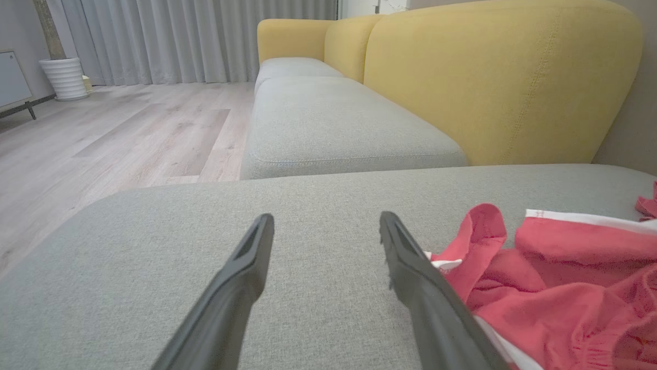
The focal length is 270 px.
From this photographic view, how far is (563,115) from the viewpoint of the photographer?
0.59 meters

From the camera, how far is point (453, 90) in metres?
0.80

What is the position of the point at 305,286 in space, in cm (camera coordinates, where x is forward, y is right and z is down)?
(23.7, -2.0, 9.1)

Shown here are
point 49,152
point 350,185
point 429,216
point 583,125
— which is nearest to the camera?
point 429,216

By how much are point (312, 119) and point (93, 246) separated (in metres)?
0.57

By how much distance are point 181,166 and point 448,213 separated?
1327 millimetres

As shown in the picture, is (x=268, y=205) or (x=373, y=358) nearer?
(x=373, y=358)

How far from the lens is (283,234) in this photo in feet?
0.98

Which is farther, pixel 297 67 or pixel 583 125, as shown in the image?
pixel 297 67

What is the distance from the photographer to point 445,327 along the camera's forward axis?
0.06 meters

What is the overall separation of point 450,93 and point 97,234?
0.88 metres

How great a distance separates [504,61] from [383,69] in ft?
2.40

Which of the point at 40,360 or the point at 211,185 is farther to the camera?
the point at 211,185

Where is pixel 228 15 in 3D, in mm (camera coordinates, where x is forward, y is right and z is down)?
(3183, -1177, -1988)

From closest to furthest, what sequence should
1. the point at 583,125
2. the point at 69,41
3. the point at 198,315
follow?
the point at 198,315
the point at 583,125
the point at 69,41

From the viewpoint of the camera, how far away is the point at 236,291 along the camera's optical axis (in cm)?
7.1

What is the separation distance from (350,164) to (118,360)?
0.51 metres

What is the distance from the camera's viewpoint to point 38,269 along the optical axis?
26.3 centimetres

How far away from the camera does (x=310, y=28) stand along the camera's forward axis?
256.1 centimetres

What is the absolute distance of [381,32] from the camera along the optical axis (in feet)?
4.30

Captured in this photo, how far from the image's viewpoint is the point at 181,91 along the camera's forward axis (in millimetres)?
2896

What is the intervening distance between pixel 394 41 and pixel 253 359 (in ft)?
4.20

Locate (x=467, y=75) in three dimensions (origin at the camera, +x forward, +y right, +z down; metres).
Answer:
(0.740, 0.377, -0.298)
